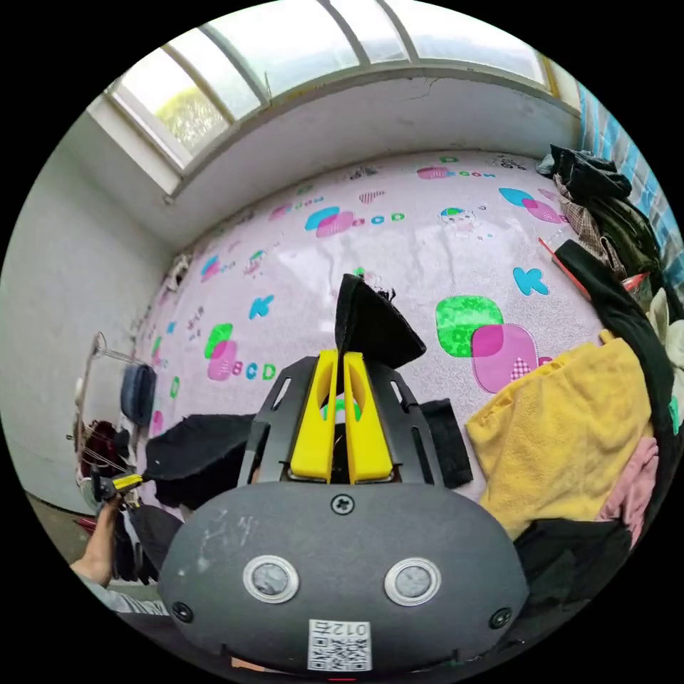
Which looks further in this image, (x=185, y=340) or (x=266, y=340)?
(x=185, y=340)

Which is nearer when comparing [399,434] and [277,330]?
[399,434]

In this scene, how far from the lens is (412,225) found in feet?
1.64

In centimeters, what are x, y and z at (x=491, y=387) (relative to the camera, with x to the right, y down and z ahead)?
(26.8, 6.5, 30.1)

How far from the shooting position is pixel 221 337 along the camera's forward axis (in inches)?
24.65

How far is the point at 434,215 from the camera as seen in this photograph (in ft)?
1.60

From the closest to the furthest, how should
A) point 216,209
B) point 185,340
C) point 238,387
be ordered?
point 238,387, point 185,340, point 216,209

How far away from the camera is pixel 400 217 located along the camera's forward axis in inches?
20.80

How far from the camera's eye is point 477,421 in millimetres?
284

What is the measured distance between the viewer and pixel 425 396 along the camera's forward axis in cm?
34.3

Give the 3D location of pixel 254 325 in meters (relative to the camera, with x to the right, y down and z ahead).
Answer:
(-0.272, -0.078, 0.575)

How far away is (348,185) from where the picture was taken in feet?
2.34

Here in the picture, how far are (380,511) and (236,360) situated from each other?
0.61 meters

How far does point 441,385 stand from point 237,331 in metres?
0.60

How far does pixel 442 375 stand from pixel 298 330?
0.35m

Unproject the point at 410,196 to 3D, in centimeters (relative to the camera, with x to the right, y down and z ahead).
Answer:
(23.1, -53.7, 55.4)

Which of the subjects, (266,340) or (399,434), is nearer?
(399,434)

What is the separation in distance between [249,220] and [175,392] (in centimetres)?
98.3

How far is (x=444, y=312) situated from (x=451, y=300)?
0.113 ft

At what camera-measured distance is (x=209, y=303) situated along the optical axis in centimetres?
75.3

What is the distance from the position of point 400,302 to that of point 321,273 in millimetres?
250

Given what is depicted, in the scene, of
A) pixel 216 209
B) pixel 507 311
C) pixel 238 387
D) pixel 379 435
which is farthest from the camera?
pixel 216 209

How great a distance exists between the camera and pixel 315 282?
54.2 cm
